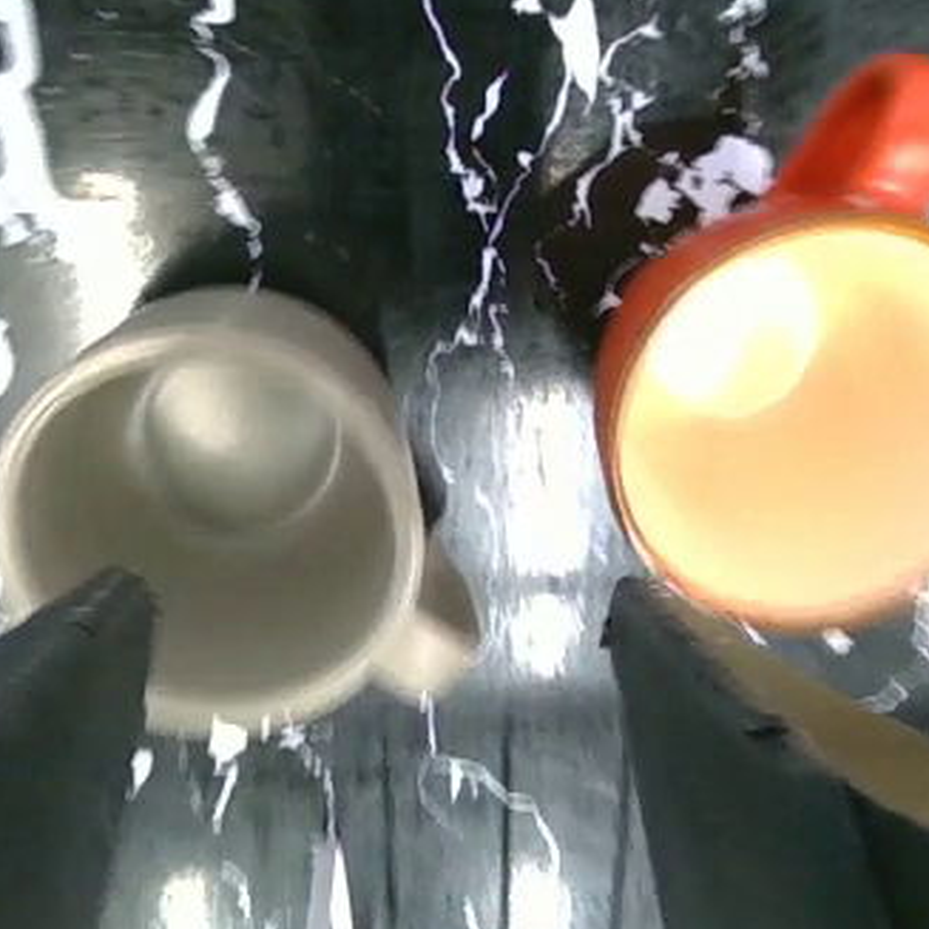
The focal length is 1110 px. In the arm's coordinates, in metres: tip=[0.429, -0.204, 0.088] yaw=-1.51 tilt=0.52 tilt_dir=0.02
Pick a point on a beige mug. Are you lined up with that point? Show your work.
Beige mug: at (220, 453)
Going straight down, the gripper lands at: (382, 519)
Gap right in the image: about -0.031 m
Gap up in the image: about -0.006 m (measured parallel to the ground, though from here the point appears above the landing spot)
Image right, in the arm's axes = (cos(yaw), sin(yaw)) = (cos(-1.51), sin(-1.51)) = (0.061, -0.998)
Image up, in the arm's axes = (-sin(yaw), cos(yaw)) = (0.998, 0.061)
Move = gap right * image right + gap up * image up = -0.031 * (0.061, -0.998) + (-0.006) * (0.998, 0.061) = (-0.008, 0.031) m
New position = tip + move = (0.429, -0.204) + (-0.008, 0.031) = (0.421, -0.173) m
Distance to move = sqrt((-0.008)^2 + 0.031^2) = 0.032 m
Lined up (within 0.02 m)? 0.032 >= 0.02, so no
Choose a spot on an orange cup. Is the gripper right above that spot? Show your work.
Orange cup: at (828, 384)
Going straight down, the gripper lands at: (382, 519)
Gap right in the image: about 0.069 m
Gap up in the image: about 0.021 m
Image right, in the arm's axes = (cos(yaw), sin(yaw)) = (cos(-1.51), sin(-1.51)) = (0.061, -0.998)
Image up, in the arm's axes = (-sin(yaw), cos(yaw)) = (0.998, 0.061)
Move = gap right * image right + gap up * image up = 0.069 * (0.061, -0.998) + 0.021 * (0.998, 0.061) = (0.025, -0.068) m
New position = tip + move = (0.429, -0.204) + (0.025, -0.068) = (0.454, -0.272) m
Distance to move = sqrt(0.025^2 + (-0.068)^2) = 0.072 m
Lined up (within 0.02 m)? 0.072 >= 0.02, so no
